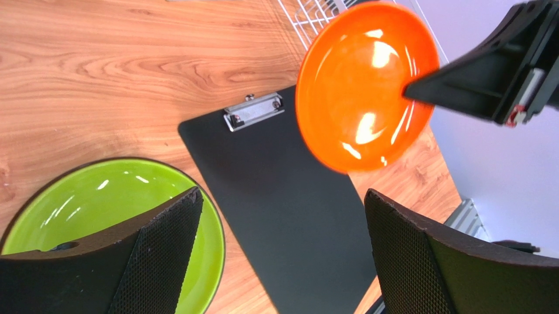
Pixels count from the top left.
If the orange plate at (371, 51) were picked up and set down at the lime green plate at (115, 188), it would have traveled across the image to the left.
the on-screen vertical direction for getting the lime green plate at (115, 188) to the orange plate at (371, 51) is up
